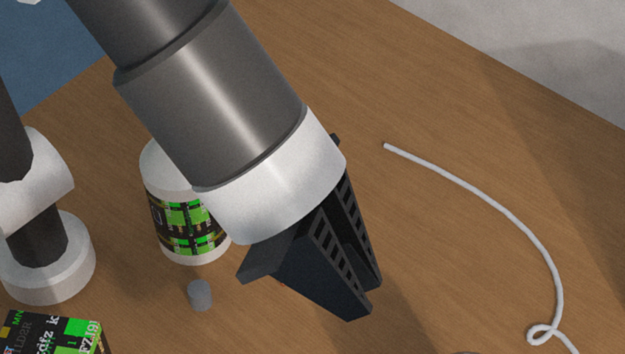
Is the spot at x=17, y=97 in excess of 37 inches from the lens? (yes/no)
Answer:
Yes.
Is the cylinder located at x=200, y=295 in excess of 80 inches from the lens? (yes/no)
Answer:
No.
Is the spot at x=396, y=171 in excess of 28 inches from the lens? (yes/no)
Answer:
Yes.
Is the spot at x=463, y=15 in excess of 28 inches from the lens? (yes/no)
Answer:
Yes.
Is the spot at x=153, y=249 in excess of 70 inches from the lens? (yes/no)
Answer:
No.
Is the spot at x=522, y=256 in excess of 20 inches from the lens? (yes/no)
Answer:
Yes.
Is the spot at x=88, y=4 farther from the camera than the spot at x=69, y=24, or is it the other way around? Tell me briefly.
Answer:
Farther: the spot at x=69, y=24
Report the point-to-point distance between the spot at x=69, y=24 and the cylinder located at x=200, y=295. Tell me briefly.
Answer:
About 48.6 inches, straight-line.
